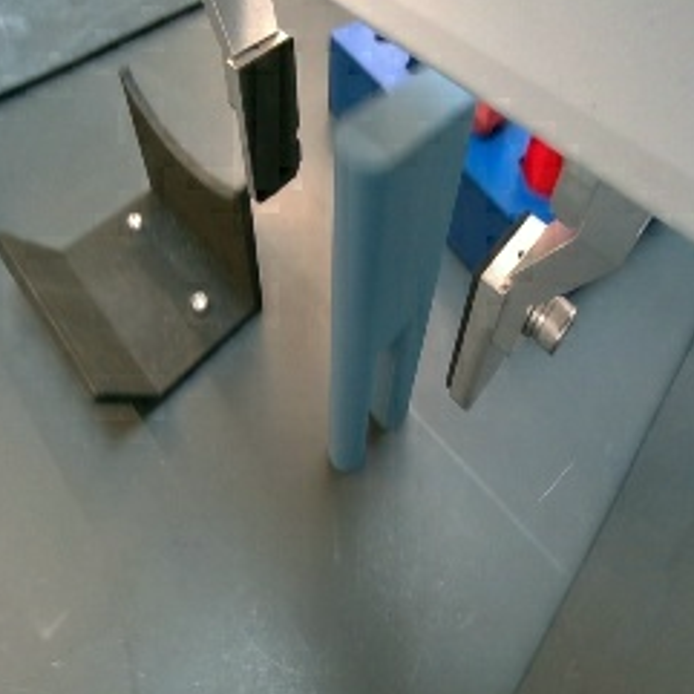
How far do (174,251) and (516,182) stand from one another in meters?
0.226

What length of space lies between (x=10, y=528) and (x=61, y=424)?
0.046 metres

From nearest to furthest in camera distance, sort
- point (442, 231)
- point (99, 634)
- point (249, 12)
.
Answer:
point (249, 12) → point (442, 231) → point (99, 634)

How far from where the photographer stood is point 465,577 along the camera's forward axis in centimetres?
22.2

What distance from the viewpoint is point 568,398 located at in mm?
272

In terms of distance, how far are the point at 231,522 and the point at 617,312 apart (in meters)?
0.268

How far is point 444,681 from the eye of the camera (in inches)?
7.91

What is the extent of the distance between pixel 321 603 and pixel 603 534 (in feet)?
0.470

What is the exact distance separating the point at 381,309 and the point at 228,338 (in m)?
0.140

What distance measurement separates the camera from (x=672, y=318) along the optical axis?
1.003 feet

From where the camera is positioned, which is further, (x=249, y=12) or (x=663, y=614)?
(x=663, y=614)

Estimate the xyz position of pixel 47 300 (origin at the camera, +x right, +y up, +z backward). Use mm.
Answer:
(-166, 19, -244)

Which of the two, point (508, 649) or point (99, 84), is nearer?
point (508, 649)

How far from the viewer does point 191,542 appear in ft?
0.731

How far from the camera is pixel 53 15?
395 millimetres

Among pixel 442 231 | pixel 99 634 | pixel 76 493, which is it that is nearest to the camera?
pixel 442 231

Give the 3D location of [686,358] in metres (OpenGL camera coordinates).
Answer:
(0.210, -0.005, -0.278)

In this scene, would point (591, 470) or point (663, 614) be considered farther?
point (591, 470)

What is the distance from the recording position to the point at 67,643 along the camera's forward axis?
200 mm

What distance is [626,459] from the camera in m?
0.256

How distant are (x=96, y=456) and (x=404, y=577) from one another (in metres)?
0.171

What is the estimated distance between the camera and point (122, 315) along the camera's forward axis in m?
0.275

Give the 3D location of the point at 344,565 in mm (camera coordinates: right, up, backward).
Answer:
(-1, -81, -222)
